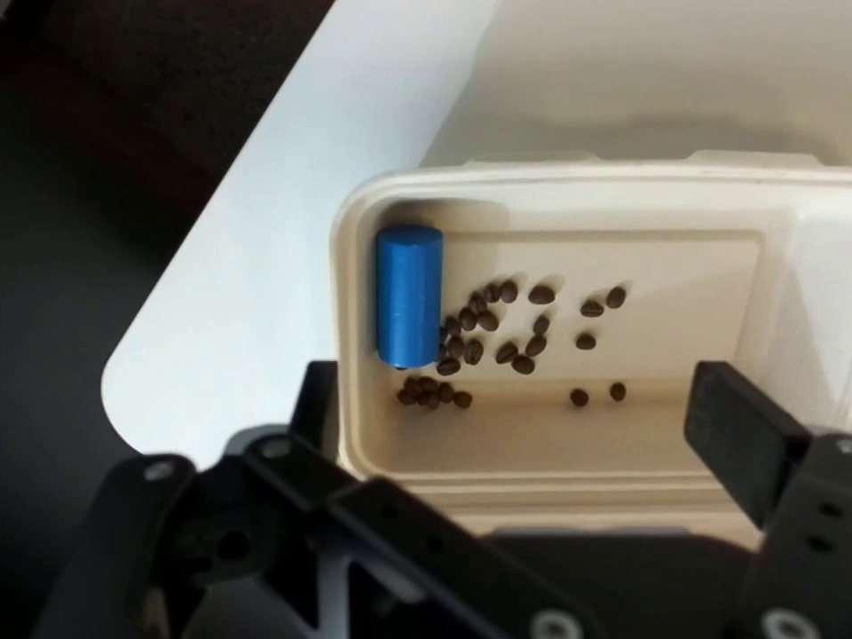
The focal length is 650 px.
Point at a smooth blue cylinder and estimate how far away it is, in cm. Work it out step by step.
Position in the image: (409, 245)
Opposite edges: (409, 225), (409, 367)
Span in the image = 367 - 225 = 142 px
True span ~ 6.4 cm
Distance from the camera = focal length * true span / span in the image = 650 * 6.4 / 142 = 29.3 cm
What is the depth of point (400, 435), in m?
0.324
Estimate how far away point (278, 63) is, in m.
1.003
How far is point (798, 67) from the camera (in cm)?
27.8
